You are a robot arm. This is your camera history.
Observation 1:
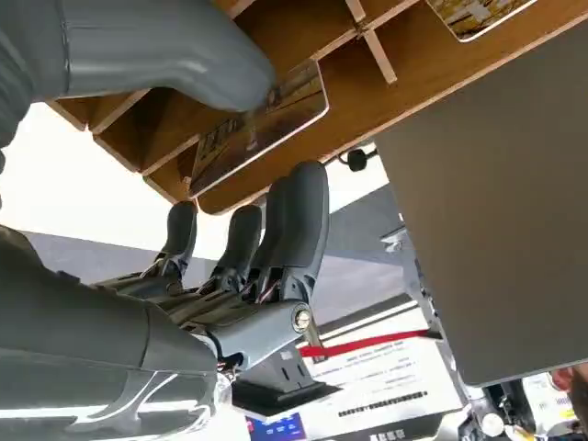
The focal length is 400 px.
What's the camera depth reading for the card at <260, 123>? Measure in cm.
13.0 cm.
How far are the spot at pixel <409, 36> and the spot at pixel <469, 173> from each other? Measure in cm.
15.5 cm.
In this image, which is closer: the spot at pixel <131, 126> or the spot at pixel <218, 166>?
The spot at pixel <218, 166>.
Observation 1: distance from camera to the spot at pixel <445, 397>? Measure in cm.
576.8 cm.
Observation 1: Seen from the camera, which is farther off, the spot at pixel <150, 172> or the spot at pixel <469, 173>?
The spot at pixel <469, 173>.
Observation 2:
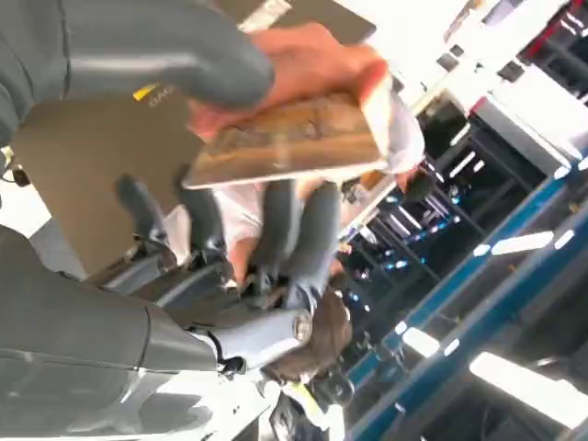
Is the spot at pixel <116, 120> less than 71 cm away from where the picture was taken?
Yes.
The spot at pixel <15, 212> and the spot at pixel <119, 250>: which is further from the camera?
The spot at pixel <15, 212>.
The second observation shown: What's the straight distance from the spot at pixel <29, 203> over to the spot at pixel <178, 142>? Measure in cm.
34.3 cm.
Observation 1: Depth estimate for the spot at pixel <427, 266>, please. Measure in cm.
27.2 cm.
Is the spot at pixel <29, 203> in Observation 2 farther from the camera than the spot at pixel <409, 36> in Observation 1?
Yes.
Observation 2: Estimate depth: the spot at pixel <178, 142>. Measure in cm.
38.4 cm.
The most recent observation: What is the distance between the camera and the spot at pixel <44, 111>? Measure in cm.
43.3 cm.
